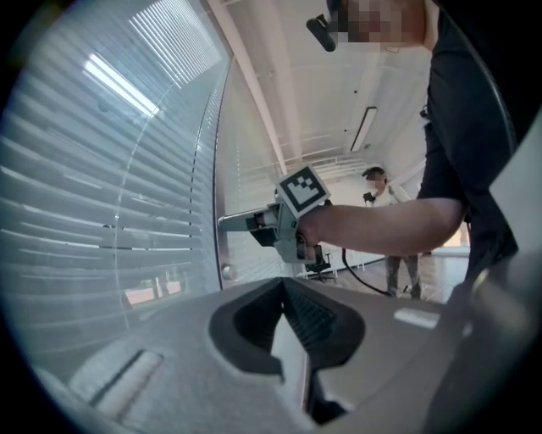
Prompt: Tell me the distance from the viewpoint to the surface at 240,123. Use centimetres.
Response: The surface at 240,123 appears at a camera distance of 52.1 centimeters.

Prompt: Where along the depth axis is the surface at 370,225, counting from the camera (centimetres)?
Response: The picture puts the surface at 370,225 at a depth of 16.6 centimeters.

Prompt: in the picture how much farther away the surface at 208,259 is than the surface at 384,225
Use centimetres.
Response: The camera's distance to the surface at 208,259 is greater than its distance to the surface at 384,225 by 6.2 centimeters.

